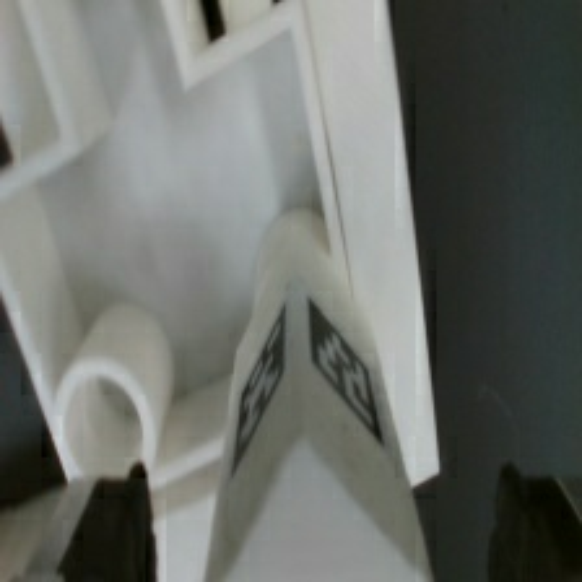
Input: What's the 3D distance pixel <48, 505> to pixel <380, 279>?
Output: Estimated: 14.5 centimeters.
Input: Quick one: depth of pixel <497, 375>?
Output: The depth is 16.7 centimeters.
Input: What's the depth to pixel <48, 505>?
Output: 17.0 centimeters, roughly.
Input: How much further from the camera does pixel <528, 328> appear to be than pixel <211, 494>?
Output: Pixel <528, 328> is farther by 2.1 centimeters.
